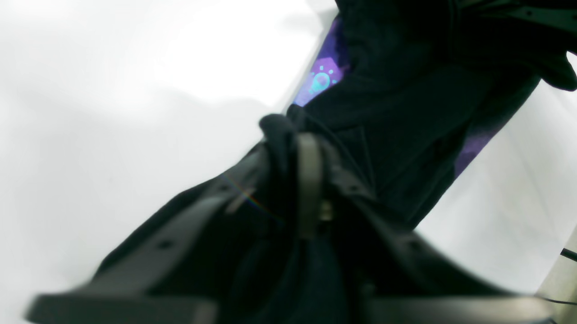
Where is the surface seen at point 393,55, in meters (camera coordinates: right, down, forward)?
(0.056, -0.061, 0.137)

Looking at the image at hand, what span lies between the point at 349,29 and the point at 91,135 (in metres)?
0.161

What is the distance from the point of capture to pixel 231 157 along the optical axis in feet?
0.510

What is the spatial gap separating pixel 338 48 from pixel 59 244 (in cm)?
20.7

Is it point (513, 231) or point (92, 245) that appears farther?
point (513, 231)

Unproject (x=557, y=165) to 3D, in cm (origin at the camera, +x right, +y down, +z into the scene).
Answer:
(22.6, 0.1, 20.5)

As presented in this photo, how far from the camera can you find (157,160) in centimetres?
14.9

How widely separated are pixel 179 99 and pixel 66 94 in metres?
0.060

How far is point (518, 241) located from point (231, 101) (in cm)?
26.7

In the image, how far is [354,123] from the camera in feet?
0.459

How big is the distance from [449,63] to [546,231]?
0.198 m

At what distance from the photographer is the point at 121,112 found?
0.463 ft

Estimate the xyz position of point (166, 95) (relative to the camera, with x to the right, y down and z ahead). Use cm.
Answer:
(-7.4, -4.1, 14.3)

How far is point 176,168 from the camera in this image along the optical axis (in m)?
0.152

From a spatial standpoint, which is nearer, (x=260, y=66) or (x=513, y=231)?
(x=260, y=66)

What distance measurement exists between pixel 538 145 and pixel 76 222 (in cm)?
34.1

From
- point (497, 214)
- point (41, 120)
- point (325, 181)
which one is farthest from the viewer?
point (497, 214)

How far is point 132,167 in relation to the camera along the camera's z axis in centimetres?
14.8

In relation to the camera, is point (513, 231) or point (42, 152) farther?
point (513, 231)

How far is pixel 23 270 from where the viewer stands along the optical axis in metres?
0.148

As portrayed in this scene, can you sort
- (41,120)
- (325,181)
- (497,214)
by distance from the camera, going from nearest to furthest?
(325,181) → (41,120) → (497,214)

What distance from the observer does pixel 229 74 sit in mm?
146

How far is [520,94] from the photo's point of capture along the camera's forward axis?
0.155 meters
